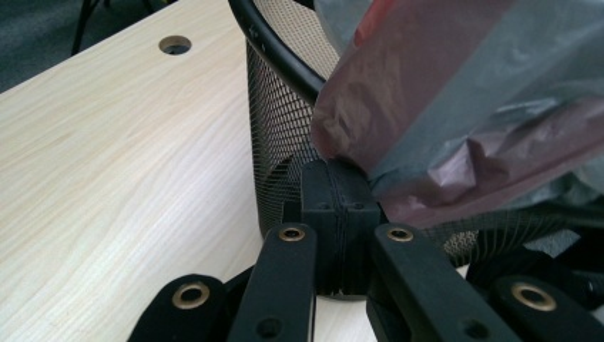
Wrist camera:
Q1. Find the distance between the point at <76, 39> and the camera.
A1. 118.8 cm

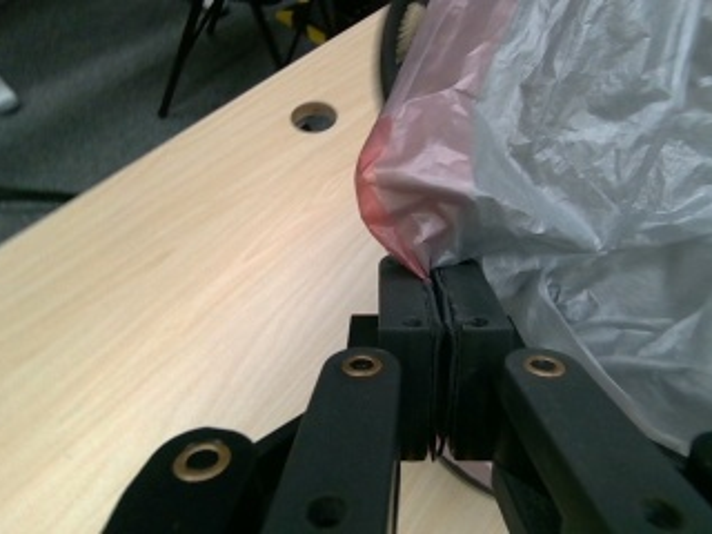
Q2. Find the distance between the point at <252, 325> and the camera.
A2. 39.3 cm

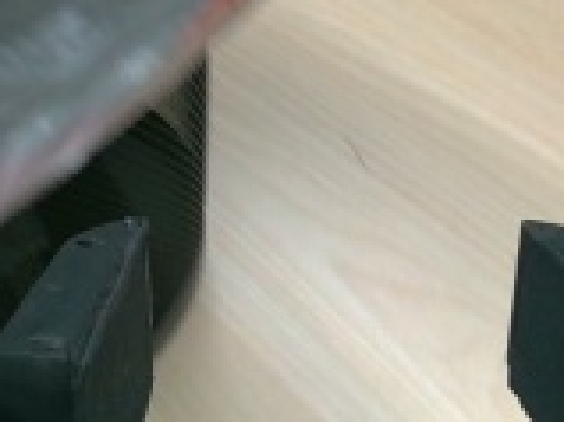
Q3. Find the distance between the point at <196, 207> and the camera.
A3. 28.9 cm

